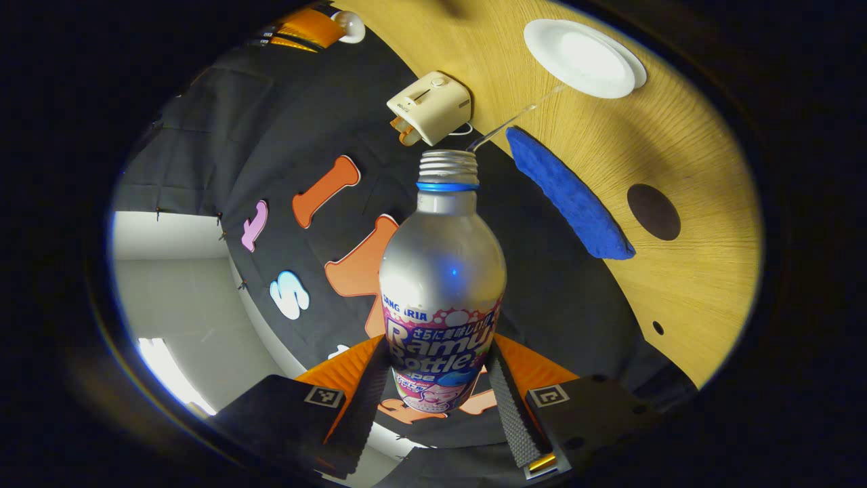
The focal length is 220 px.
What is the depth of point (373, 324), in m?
0.58
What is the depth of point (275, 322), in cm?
72.3
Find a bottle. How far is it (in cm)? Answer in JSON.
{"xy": [443, 261], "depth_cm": 8.6}
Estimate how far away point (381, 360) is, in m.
0.11
